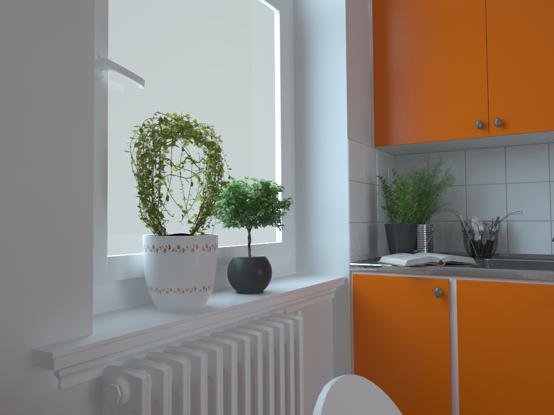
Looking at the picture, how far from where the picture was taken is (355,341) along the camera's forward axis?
2.08 metres

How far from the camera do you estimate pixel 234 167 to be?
1825 millimetres

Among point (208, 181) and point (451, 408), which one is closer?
point (208, 181)

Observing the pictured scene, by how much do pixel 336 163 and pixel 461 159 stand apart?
79cm

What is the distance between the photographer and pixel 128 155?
1.38 m

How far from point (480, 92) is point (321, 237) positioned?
953 mm

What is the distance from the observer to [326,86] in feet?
7.17

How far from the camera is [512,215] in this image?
2.36 metres

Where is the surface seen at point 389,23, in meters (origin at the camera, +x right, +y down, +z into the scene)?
(0.62, -0.88, 2.35)

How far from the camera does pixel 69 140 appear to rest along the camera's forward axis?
3.37ft

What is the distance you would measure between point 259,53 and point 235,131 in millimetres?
392

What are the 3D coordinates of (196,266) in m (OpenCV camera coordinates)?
(-0.18, 0.17, 1.29)

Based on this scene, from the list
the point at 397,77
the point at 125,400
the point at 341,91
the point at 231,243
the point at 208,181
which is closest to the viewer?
the point at 125,400

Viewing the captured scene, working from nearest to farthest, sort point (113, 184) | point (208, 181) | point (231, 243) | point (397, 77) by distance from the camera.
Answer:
point (113, 184) < point (208, 181) < point (231, 243) < point (397, 77)

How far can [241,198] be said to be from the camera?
5.25 ft

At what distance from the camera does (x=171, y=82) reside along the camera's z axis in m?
1.55

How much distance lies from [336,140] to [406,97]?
45cm

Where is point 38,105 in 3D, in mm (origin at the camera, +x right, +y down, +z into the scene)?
(-453, -196, 967)

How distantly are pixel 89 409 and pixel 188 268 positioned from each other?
0.40 meters

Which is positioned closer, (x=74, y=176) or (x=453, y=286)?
(x=74, y=176)

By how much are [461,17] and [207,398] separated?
195 centimetres

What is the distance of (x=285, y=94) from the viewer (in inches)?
84.8
